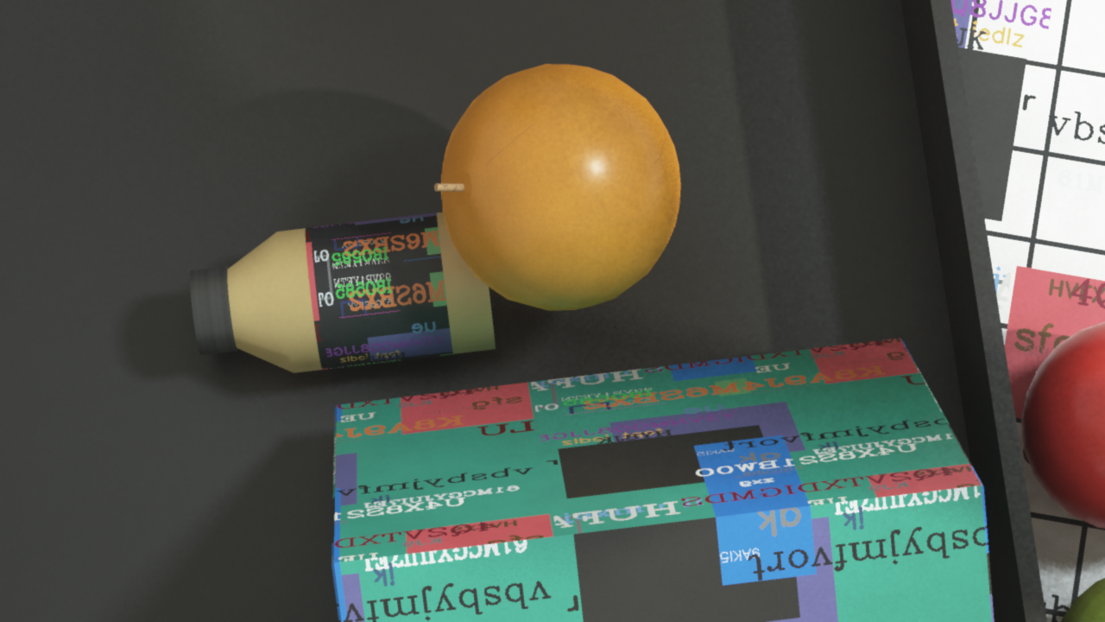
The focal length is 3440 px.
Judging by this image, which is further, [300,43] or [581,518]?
[300,43]

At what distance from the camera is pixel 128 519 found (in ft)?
4.00

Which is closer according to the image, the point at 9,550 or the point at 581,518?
the point at 581,518

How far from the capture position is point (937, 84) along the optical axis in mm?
1197

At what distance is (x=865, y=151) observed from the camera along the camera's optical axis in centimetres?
125.1

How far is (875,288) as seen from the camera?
1.24 m

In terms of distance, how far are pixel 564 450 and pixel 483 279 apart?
73mm

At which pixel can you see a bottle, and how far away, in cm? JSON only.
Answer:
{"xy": [345, 297], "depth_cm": 118.8}

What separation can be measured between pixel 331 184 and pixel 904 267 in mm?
209

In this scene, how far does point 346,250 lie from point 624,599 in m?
0.20

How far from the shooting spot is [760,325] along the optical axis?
1236 millimetres

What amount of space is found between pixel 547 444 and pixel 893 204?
18.9cm

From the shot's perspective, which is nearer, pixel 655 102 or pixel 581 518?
pixel 581 518

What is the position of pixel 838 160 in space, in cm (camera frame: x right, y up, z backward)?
(10.4, 5.5, -125.0)

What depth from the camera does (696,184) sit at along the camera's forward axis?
1.25 m

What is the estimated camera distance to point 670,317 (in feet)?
4.06

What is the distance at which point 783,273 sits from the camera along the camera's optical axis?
124.0 cm

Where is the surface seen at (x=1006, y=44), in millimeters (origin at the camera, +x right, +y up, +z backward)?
(166, 98, -1263)
